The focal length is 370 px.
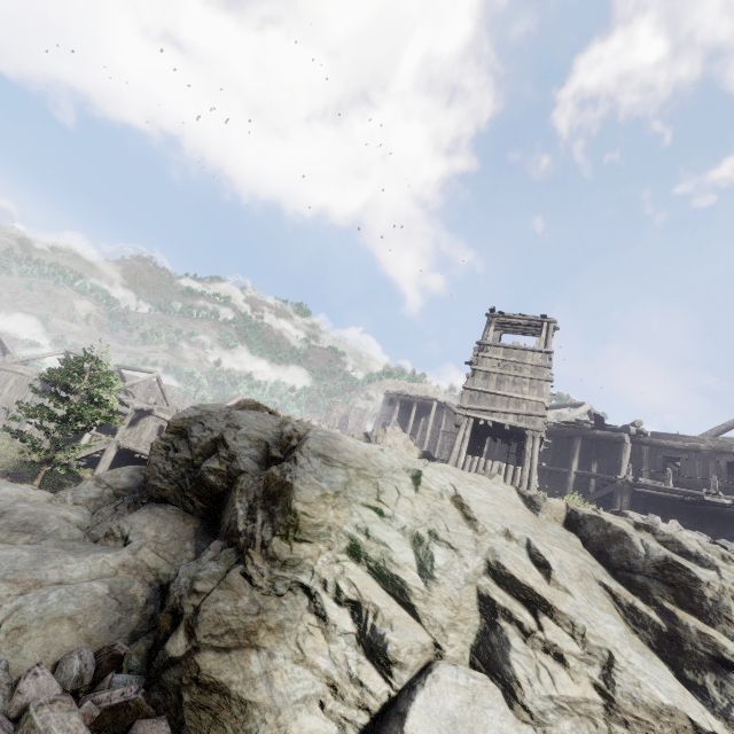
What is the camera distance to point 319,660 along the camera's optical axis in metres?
6.61

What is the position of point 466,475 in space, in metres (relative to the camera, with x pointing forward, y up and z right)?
(10.30, -3.04, 2.78)

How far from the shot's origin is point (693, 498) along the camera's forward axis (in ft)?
55.5

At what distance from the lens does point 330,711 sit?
6.18 metres

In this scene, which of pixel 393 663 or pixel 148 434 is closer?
pixel 393 663

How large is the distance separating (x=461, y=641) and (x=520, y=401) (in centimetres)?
1121

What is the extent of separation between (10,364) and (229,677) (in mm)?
40098

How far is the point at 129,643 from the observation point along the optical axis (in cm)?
775

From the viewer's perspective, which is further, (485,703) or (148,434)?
(148,434)

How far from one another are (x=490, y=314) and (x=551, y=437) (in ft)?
34.2

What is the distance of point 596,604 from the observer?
7664 mm

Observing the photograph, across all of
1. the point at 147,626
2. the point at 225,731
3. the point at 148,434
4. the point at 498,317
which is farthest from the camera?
the point at 148,434

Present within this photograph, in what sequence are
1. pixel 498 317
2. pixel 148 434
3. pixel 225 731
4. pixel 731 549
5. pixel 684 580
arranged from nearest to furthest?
pixel 225 731 < pixel 684 580 < pixel 731 549 < pixel 498 317 < pixel 148 434

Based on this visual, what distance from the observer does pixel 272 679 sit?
628 cm

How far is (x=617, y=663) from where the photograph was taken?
652 centimetres

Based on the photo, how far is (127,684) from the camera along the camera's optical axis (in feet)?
20.0

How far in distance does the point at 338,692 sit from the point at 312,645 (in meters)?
0.83

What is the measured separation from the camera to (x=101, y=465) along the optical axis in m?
25.7

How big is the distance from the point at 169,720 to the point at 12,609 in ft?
12.6

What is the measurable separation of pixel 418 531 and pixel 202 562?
4.94 metres

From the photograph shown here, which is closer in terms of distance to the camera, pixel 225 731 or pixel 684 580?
pixel 225 731

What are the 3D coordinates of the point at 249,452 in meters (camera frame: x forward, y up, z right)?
(11.86, -2.76, -3.80)

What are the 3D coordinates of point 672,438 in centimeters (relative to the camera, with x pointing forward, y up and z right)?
(1880, -367, 1565)
